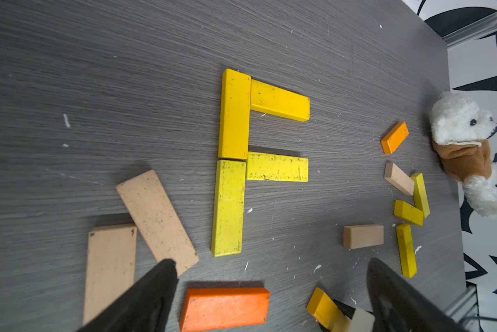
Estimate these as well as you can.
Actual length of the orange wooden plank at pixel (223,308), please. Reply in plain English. About 8.9 cm.
